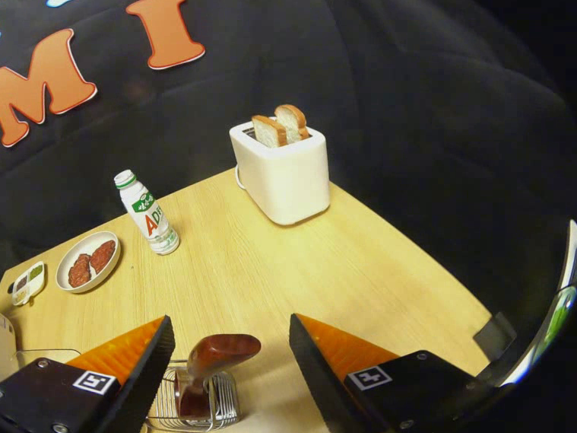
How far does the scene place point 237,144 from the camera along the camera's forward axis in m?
0.43

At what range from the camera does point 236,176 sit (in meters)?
0.63

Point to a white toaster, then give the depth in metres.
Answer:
(282, 170), 0.354 metres

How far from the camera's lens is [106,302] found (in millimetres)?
330

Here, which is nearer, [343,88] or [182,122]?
[182,122]

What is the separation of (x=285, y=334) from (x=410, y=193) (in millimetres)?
693

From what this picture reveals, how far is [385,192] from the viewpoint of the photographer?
2.779ft

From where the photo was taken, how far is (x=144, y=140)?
1.857ft

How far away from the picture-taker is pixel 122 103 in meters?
0.47

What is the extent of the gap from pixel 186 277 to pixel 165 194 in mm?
443

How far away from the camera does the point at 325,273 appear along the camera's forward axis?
346 millimetres

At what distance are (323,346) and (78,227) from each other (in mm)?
868

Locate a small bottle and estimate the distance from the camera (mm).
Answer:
[149, 212], 367 mm

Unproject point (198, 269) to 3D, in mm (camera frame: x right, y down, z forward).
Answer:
(-151, 105, 385)

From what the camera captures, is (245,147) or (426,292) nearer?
(426,292)

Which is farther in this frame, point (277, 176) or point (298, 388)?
point (277, 176)

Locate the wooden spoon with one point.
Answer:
(213,361)

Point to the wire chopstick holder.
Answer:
[194, 396]

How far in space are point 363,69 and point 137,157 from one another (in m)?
0.79

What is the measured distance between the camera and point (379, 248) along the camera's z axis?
36.6cm

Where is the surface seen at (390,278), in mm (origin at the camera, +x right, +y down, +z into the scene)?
(150, 97, 317)
